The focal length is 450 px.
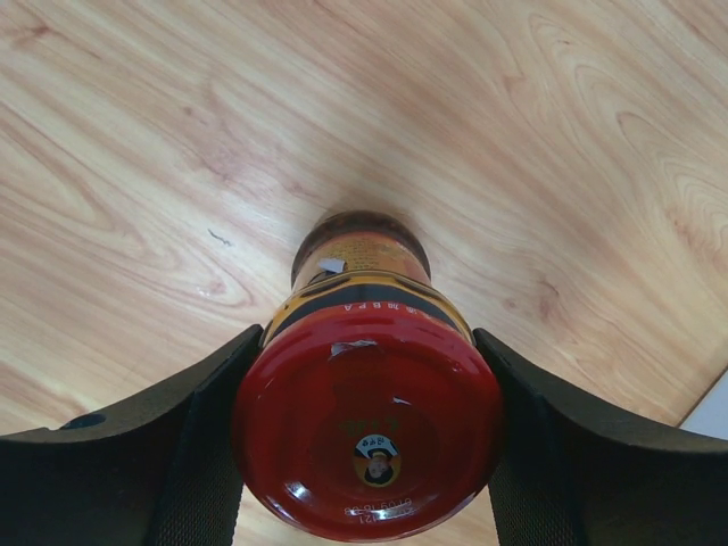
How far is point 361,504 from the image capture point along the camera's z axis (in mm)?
105

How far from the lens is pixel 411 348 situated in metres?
0.09

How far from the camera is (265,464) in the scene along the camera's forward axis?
0.10m

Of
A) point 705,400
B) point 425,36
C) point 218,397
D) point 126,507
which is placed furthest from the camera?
point 705,400

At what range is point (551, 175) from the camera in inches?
8.63

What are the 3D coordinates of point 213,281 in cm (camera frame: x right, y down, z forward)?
(-8.2, 0.3, 23.1)

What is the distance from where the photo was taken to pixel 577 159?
217mm

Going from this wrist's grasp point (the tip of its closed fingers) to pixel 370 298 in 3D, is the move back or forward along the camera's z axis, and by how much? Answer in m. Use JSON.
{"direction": "back", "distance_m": 0.047}

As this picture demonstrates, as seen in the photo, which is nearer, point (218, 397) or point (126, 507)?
point (126, 507)

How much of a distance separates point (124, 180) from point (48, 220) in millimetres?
45

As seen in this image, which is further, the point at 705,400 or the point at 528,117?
the point at 705,400

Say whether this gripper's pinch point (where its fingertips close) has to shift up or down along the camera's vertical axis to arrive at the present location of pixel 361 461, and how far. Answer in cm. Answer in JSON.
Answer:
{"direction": "down", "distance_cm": 2.2}

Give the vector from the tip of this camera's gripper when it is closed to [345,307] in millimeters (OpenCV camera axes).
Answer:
(-5, -14, -51)

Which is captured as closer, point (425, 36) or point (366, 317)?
point (366, 317)

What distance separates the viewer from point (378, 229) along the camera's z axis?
20.9 centimetres

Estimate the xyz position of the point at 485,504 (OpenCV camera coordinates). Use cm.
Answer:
(7.4, 14.9, 28.7)

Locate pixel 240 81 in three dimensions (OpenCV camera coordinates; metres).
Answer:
(-0.059, -0.089, 0.200)

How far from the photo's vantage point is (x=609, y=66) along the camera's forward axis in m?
0.20

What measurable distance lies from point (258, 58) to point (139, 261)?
116 mm

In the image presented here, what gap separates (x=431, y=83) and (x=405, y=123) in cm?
2.1

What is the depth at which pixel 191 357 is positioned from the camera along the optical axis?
244 mm

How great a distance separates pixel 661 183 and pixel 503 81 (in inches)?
3.85

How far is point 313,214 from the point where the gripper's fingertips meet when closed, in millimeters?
93

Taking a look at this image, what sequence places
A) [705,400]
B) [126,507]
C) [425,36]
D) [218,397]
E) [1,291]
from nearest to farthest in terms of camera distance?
[126,507]
[218,397]
[425,36]
[1,291]
[705,400]

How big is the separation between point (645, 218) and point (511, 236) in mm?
71

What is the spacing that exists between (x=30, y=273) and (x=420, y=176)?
205 millimetres

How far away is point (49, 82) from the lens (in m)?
0.20
